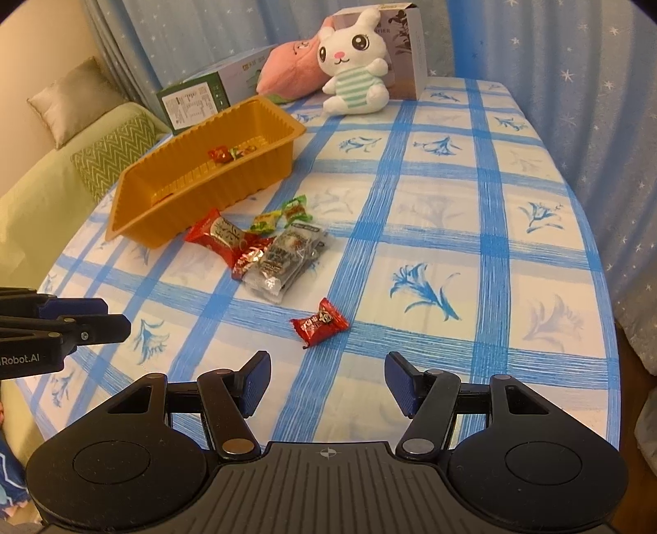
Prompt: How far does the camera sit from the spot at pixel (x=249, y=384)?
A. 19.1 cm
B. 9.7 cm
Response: B.

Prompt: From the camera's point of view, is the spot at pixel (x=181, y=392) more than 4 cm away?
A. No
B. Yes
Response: B.

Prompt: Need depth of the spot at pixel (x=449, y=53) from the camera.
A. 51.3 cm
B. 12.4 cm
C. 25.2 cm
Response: A.

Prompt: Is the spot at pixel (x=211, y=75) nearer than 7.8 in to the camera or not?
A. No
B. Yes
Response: A.

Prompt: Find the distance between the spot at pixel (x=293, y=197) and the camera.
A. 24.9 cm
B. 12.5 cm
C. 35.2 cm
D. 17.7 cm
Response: C.

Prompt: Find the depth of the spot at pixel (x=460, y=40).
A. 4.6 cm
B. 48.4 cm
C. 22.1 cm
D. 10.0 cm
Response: B.

